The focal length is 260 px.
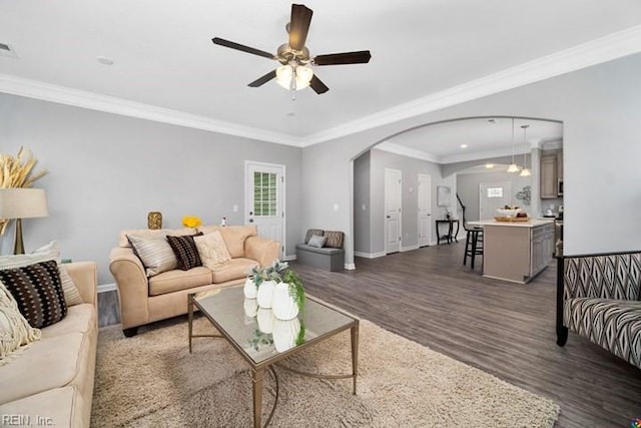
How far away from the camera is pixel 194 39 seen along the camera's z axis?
7.88ft

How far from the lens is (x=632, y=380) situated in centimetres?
174

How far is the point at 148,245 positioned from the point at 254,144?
121 inches

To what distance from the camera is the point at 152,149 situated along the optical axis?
4086 millimetres

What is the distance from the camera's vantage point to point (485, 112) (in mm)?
3207

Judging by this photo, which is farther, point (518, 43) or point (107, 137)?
point (107, 137)

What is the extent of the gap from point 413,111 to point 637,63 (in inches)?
84.0

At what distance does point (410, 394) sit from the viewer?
5.29 ft

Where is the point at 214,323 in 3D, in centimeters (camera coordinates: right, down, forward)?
(-68, 70, 168)

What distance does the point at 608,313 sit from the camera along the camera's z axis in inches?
68.9

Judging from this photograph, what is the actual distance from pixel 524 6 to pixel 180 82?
3.53 metres

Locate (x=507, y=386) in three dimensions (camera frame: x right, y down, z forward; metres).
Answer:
(1.20, 1.11, 1.68)

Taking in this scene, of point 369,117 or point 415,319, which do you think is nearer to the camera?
point 415,319

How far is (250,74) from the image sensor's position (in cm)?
304

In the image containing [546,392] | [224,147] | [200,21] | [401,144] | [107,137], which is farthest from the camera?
[401,144]

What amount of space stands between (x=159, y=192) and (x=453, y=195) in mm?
8772

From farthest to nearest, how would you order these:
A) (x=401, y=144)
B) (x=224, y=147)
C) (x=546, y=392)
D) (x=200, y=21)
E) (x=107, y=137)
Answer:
1. (x=401, y=144)
2. (x=224, y=147)
3. (x=107, y=137)
4. (x=200, y=21)
5. (x=546, y=392)

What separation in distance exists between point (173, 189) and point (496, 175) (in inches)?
378

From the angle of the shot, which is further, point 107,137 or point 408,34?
point 107,137

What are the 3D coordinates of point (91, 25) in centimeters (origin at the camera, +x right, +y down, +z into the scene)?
(-195, -161, 222)

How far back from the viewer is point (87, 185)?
3600 mm

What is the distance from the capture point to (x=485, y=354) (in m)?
2.07

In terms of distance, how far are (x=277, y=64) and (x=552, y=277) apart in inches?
207
